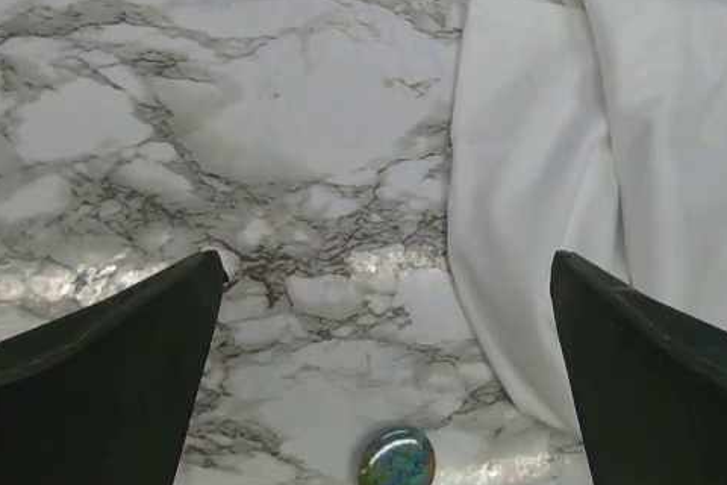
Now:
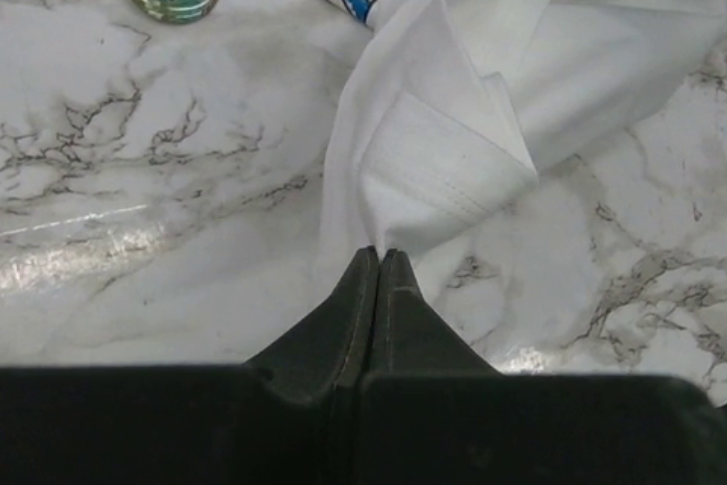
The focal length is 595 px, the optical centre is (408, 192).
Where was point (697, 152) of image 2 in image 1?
out of view
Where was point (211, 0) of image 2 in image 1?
out of view
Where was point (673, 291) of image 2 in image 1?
out of view
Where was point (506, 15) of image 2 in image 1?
out of view
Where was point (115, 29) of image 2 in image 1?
out of view
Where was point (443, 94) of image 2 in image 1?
out of view
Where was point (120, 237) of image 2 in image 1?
out of view
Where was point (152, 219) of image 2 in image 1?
out of view
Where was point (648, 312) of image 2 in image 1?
out of view
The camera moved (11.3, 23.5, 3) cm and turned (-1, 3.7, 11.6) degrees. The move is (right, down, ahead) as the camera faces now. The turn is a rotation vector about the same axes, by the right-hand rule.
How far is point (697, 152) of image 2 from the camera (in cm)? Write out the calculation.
Same point in image 1: out of view, so can't triangulate
Depth ≈ 37.0 cm
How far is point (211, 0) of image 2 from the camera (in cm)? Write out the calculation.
Same point in image 1: out of view, so can't triangulate
Depth ≈ 27.8 cm
